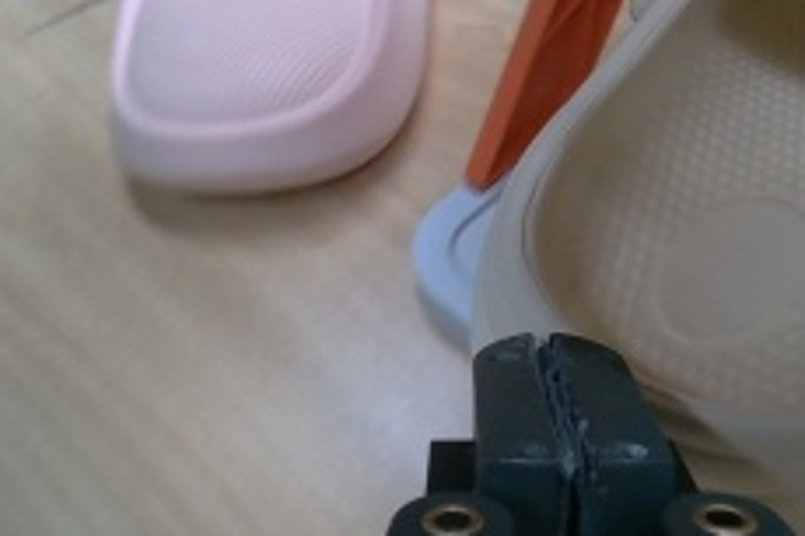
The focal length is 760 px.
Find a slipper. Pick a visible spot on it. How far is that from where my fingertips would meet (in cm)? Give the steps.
Where the fingertips would meet: at (541, 404), depth ≈ 11.2 cm
Slipper: at (267, 54), depth ≈ 20.4 cm
Forward = object depth − fingertip depth = 20.4 − 11.2 = 9.2 cm
Right of the fingertips ≈ -6.6 cm
Down from the fingertips ≈ -8.9 cm
Straight-line distance = √(forward² + right² + down²) = √(9.2² + (-6.6)² + (-8.9)²) = 14.4 cm
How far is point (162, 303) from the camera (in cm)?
19.7
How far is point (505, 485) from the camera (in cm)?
8.0
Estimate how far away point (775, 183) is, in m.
0.149
